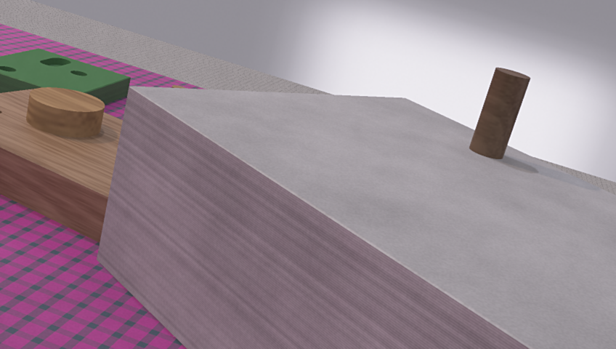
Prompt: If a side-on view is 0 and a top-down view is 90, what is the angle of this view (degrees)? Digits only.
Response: 18

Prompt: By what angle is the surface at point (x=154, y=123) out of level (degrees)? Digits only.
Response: 90

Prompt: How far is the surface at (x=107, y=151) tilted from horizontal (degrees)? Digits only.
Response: 0

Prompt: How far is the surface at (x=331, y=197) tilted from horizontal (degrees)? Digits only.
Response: 0

